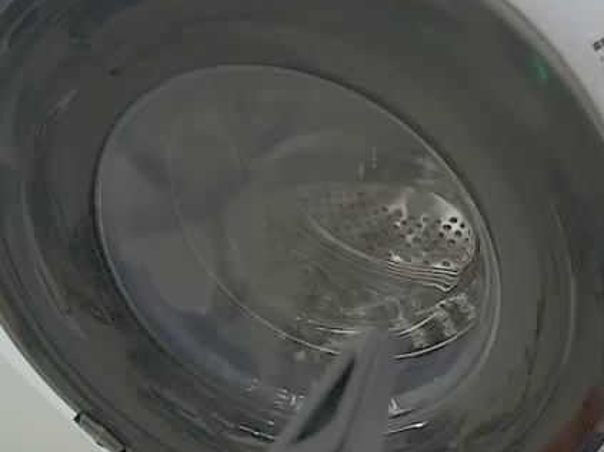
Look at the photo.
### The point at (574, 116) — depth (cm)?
approximately 36.3 cm

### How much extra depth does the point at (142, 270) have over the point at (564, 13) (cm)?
approximately 23.6 cm

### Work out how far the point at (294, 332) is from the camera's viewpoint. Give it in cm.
approximately 61.0 cm

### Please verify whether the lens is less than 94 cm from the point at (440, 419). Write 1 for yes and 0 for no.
1

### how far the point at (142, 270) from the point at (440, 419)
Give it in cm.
approximately 26.3 cm

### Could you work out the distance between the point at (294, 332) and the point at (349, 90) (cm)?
approximately 24.0 cm

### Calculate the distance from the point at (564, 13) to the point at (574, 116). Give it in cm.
approximately 6.2 cm

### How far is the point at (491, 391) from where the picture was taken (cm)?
approximately 49.1 cm

